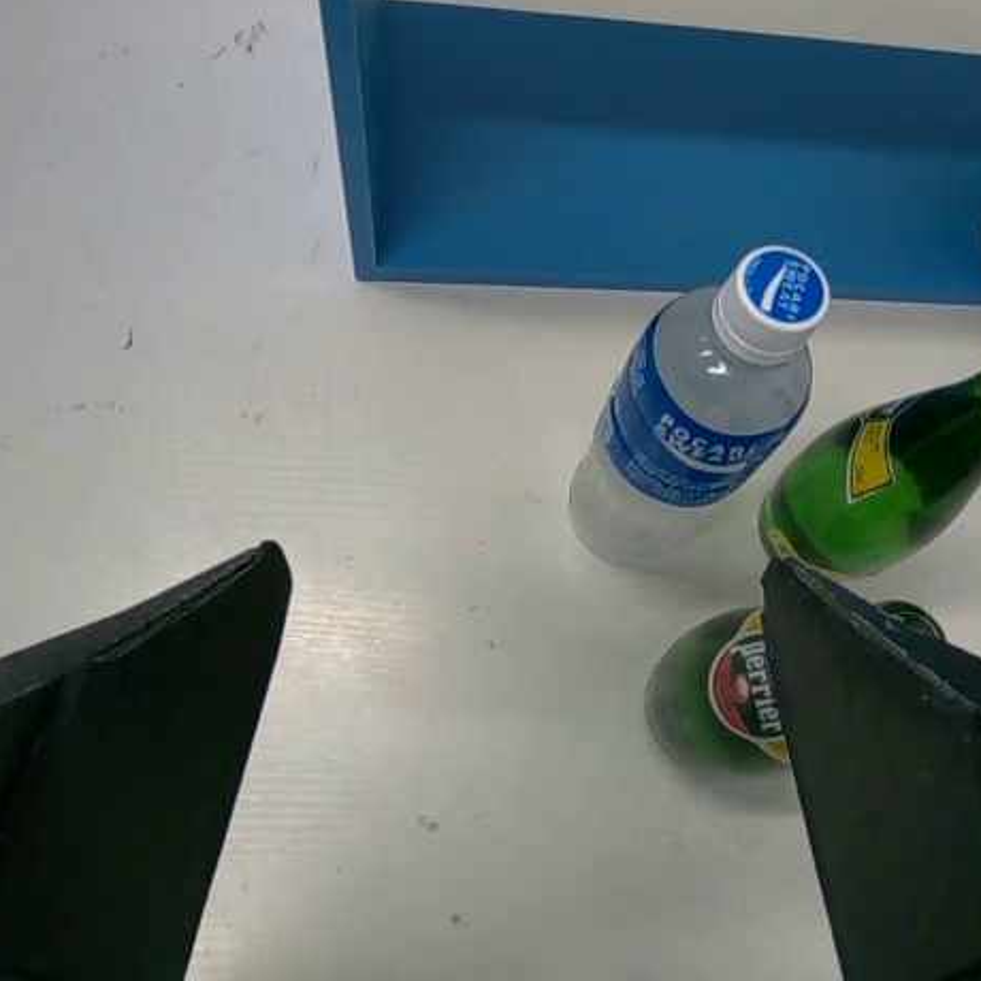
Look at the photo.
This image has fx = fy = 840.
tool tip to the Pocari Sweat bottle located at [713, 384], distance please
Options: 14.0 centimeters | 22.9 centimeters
14.0 centimeters

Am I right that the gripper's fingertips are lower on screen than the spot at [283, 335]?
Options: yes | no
yes

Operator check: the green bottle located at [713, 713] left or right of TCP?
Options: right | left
right

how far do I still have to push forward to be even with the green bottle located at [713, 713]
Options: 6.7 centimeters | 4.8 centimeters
4.8 centimeters

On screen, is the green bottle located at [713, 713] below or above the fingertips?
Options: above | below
below

